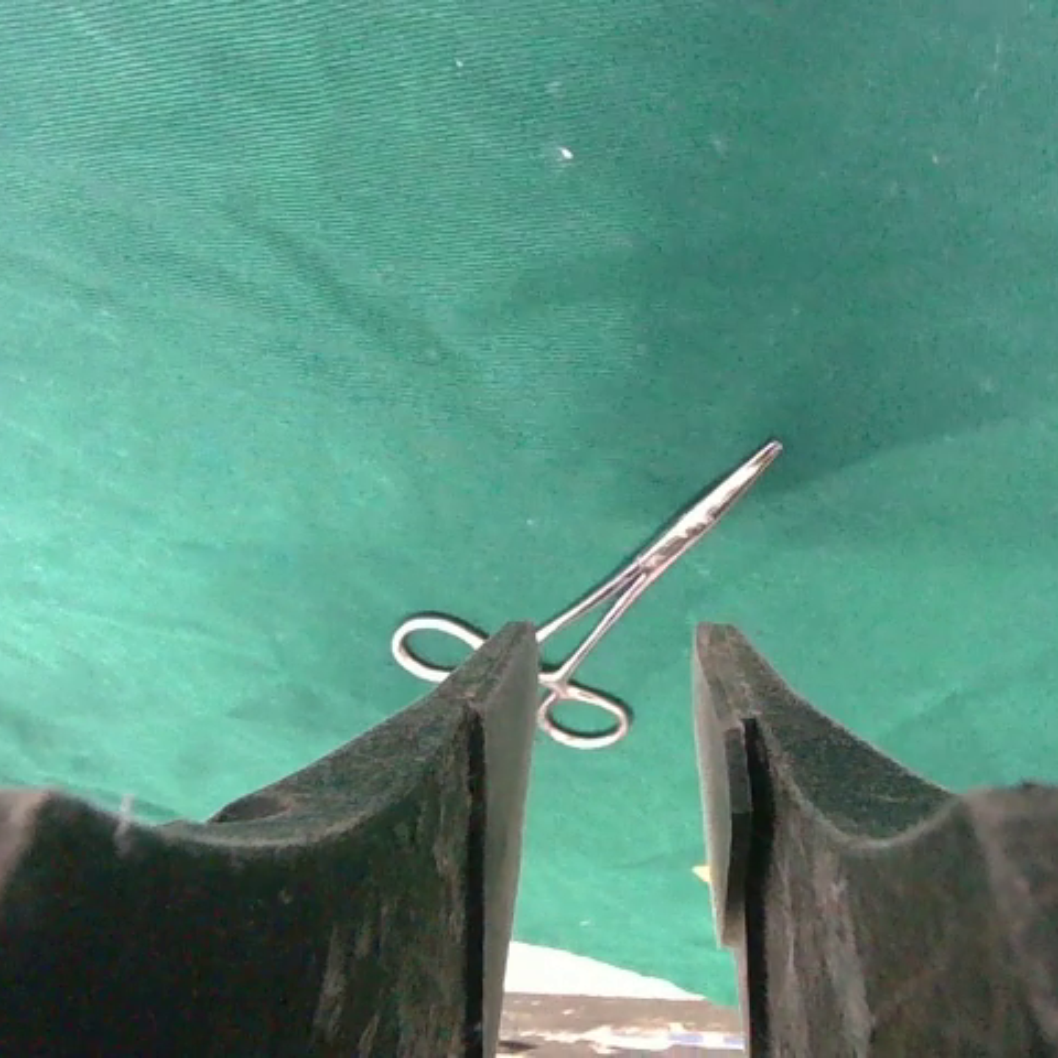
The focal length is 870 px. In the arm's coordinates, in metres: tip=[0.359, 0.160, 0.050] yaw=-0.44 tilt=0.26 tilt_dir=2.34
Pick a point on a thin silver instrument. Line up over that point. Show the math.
Thin silver instrument: pixel (686, 530)
Going straight down, the gripper lands at: (654, 516)
Gap right in the image ~ 0.006 m
Gap up in the image ~ -0.003 m
Image right, in the arm's axes = (cos(yaw), sin(yaw)) = (cos(-0.44), sin(-0.44)) = (0.905, -0.426)
Image up, in the arm's axes = (-sin(yaw), cos(yaw)) = (0.426, 0.905)
Move = gap right * image right + gap up * image up = 0.006 * (0.905, -0.426) + (-0.003) * (0.426, 0.905) = (0.004, -0.005) m
Target = tip + move = (0.359, 0.160) + (0.004, -0.005) = (0.363, 0.155) m
Distance to move = sqrt(0.004**2 + (-0.005)**2) = 0.006 m
Lined up to begin with (within 0.02 m)? 0.006 < 0.02, so yes
